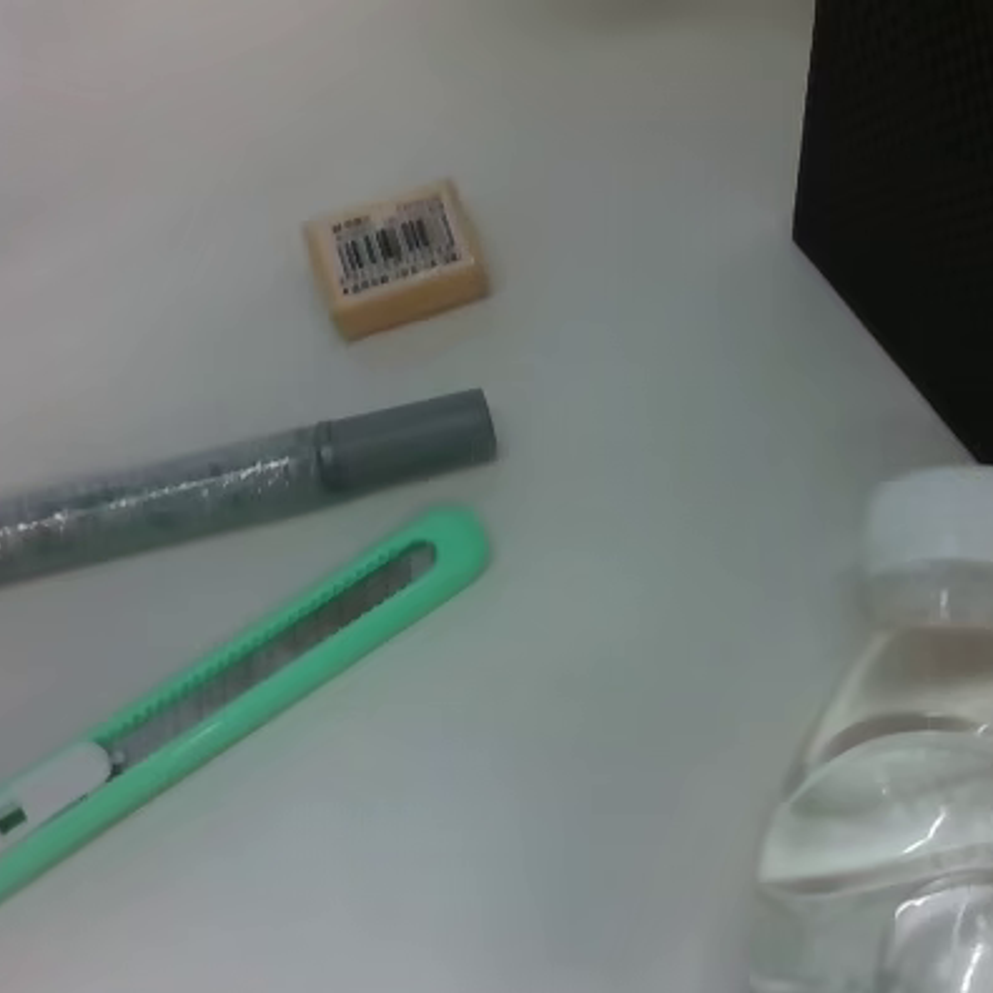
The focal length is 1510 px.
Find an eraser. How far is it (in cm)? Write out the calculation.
Location: (397, 262)
Opposite edges: (320, 283), (475, 235)
Span in pixels = √((475 - 320)² + (283 - 235)²) = 162 px
Real span ≈ 3.2 cm
Depth = focal length × real span / span in pixels = 1510 × 3.2 / 162 = 29.8 cm
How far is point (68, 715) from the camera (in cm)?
28.4
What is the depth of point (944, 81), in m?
0.219
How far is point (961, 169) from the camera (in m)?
0.231
